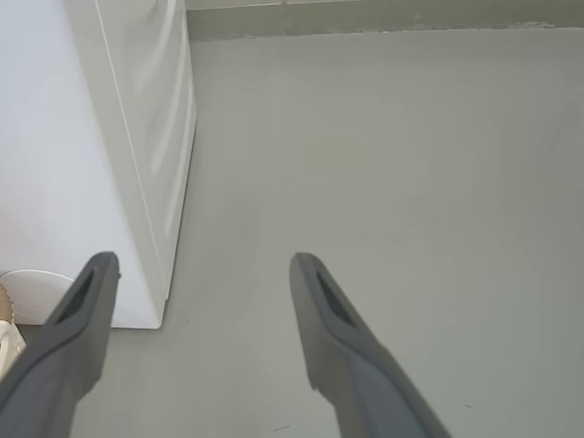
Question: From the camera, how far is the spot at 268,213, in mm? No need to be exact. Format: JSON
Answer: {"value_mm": 639}

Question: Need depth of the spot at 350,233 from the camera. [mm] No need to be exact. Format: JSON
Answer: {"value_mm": 622}

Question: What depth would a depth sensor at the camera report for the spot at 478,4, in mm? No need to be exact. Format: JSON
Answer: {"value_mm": 1047}

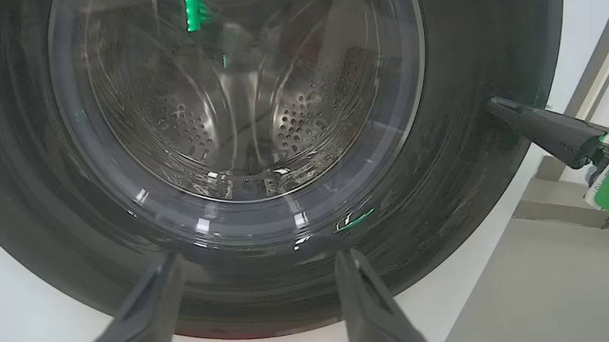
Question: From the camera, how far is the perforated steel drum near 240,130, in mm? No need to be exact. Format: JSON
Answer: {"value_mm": 387}

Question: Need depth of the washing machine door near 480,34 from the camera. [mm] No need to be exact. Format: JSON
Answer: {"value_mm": 319}

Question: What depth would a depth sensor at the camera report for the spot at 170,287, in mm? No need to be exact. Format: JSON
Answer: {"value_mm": 90}

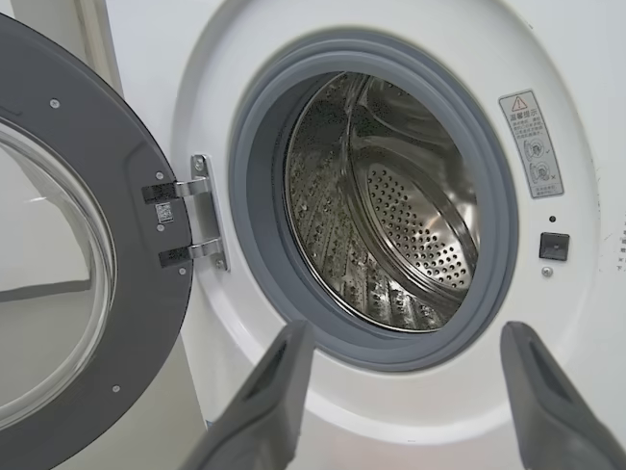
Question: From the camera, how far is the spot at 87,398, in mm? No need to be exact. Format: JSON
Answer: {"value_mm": 542}

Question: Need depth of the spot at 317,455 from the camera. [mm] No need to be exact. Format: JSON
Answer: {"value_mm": 597}

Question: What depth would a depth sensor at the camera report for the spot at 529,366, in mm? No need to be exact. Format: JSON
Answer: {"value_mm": 85}

